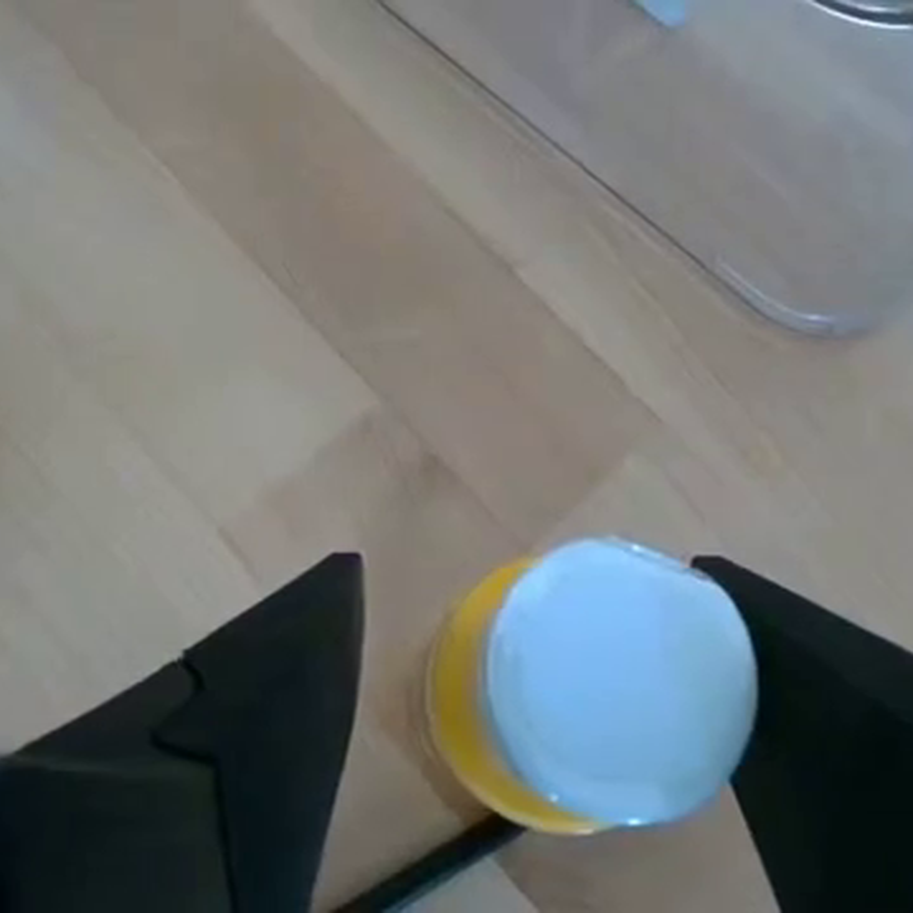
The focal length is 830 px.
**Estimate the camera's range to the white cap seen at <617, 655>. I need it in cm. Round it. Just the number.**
8

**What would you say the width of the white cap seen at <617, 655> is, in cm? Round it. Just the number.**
3

